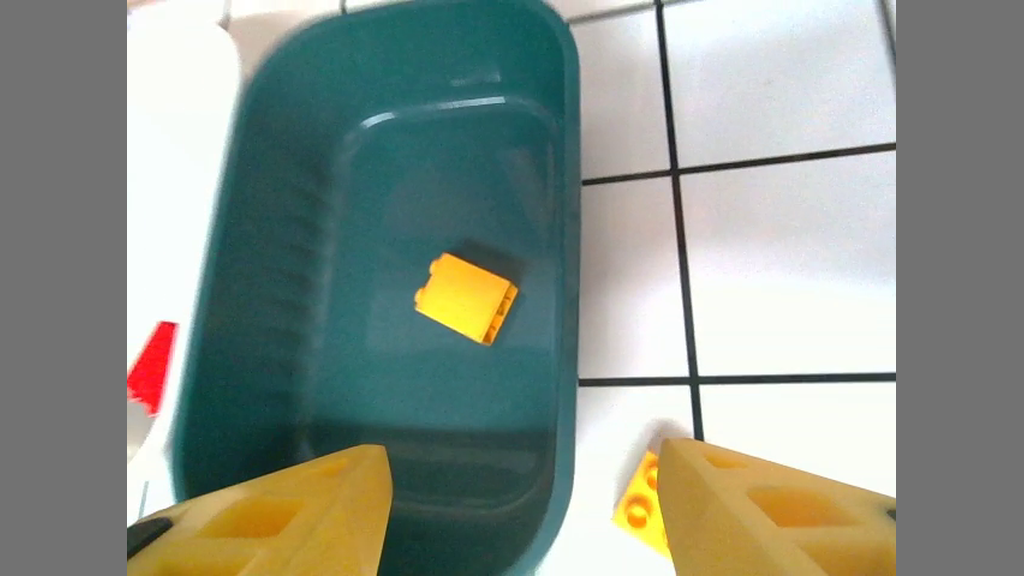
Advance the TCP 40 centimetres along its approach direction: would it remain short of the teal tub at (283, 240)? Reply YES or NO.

NO

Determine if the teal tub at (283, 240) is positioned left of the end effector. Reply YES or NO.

YES

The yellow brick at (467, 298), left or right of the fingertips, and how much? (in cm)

left: 2.3

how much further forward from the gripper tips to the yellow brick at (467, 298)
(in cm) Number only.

13.0

